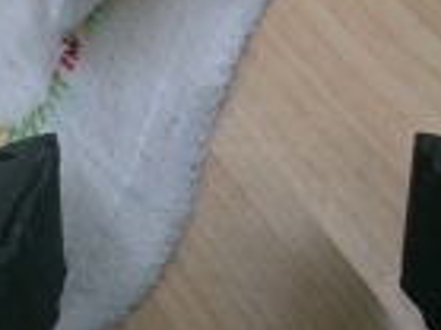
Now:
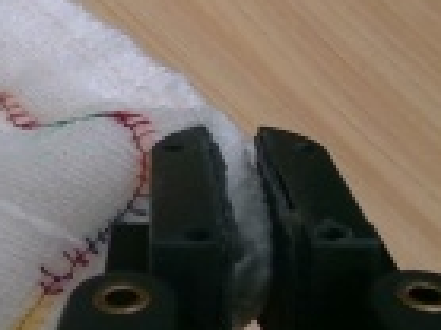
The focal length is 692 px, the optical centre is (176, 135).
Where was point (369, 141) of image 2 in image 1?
out of view
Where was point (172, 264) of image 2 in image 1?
on the gripper
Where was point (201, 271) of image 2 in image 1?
on the gripper
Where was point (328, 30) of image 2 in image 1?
out of view
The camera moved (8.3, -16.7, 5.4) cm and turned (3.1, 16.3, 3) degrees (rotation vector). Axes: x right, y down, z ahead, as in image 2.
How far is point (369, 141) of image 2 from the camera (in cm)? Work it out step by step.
Same point in image 1: out of view, so can't triangulate
Depth ≈ 24.6 cm
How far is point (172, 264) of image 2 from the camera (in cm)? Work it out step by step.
Same point in image 1: it moves with the camera, so can't triangulate
Depth ≈ 7.5 cm
